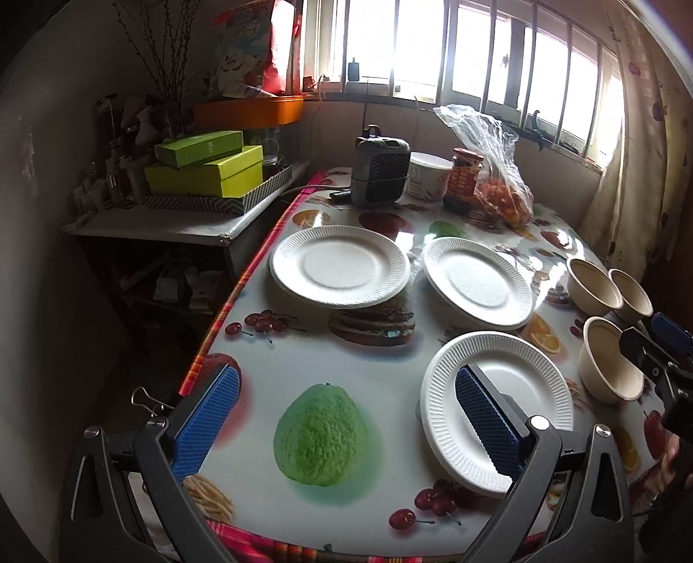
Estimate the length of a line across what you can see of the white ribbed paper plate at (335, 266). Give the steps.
Physical size ≈ 17.3 cm
Opposite edges: (270, 267), (409, 267)
Apparent size = 409 - 270 = 139 px
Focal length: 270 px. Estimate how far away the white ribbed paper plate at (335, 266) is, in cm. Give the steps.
Depth = focal length · physical size / apparent size = 270 · 17.3 / 139 = 33.6 cm
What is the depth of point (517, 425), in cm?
6.3
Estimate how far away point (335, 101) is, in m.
0.64
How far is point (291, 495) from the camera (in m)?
0.15
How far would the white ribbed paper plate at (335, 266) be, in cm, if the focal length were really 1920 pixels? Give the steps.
Depth = focal length · physical size / apparent size = 1920 · 17.3 / 139 = 239.0 cm
